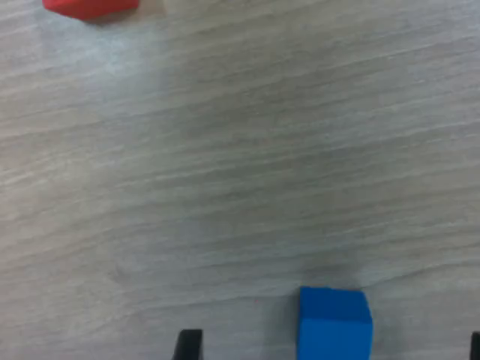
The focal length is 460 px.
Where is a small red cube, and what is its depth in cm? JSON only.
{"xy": [72, 10], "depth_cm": 15.9}
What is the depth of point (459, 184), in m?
0.172
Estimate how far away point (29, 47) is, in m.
0.180
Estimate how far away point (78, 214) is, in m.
0.192
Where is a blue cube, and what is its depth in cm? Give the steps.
Position in the image: (335, 324)
Endpoints: (298, 323), (372, 323)
Apparent size = 372 − 298 = 74 px
Physical size ≈ 2.5 cm
Distance from the camera = focal length × physical size ÷ apparent size = 460 × 2.5 ÷ 74 = 15.5 cm
